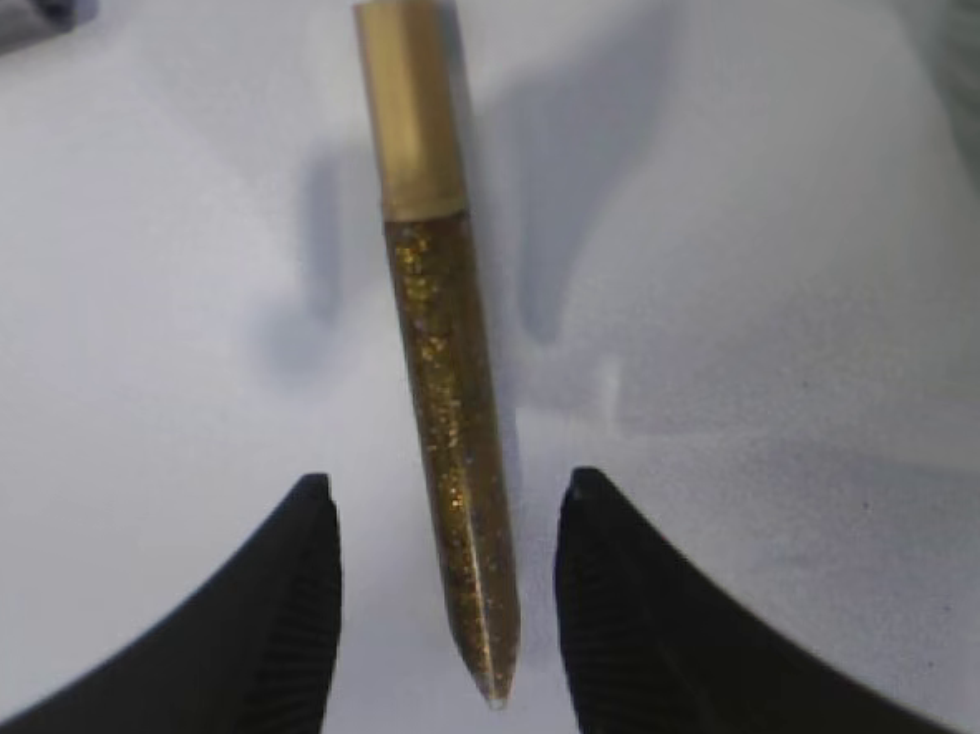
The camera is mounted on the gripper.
aim check on the gold glitter glue pen at <435, 371>, tolerance 0.8 inches
Return a boolean.
true
What is the remaining forward travel for the fingers to reach the gold glitter glue pen at <435, 371>? Tell me briefly.
0.9 inches ahead.
